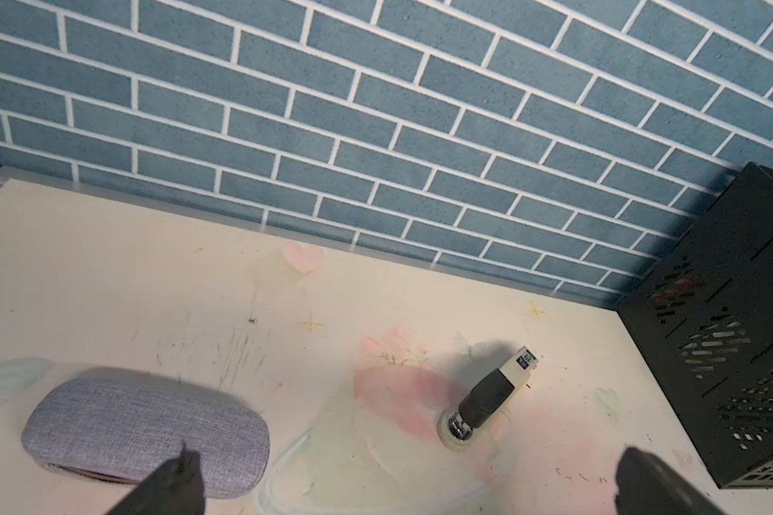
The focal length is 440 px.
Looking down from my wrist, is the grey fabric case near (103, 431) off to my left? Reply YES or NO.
YES

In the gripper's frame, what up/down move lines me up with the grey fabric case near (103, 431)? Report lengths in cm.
down: 18.1

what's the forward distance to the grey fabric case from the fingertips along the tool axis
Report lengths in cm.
15.0

